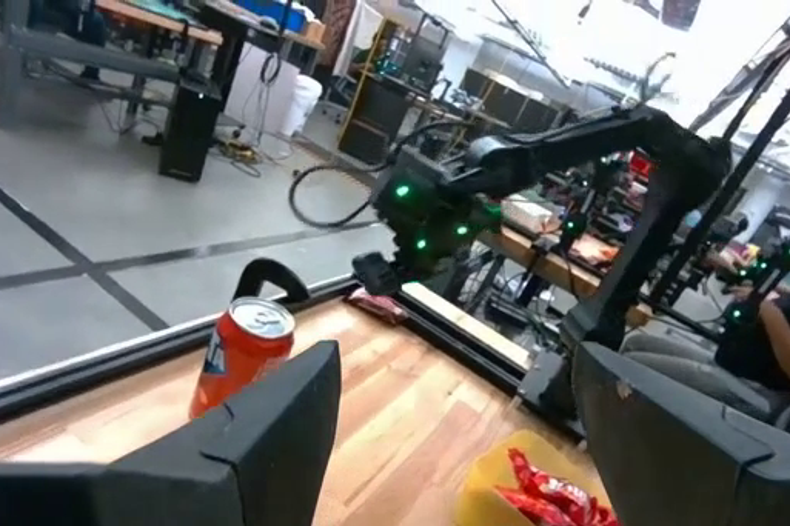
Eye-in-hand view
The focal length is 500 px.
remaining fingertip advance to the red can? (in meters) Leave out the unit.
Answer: 0.259
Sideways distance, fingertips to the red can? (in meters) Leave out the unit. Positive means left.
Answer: 0.143
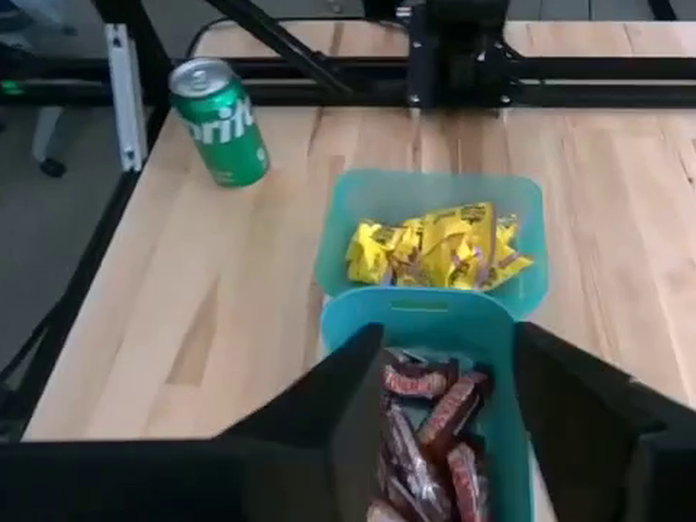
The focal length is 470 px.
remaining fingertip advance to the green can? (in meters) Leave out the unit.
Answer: 0.343
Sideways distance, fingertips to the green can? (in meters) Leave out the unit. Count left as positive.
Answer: 0.190
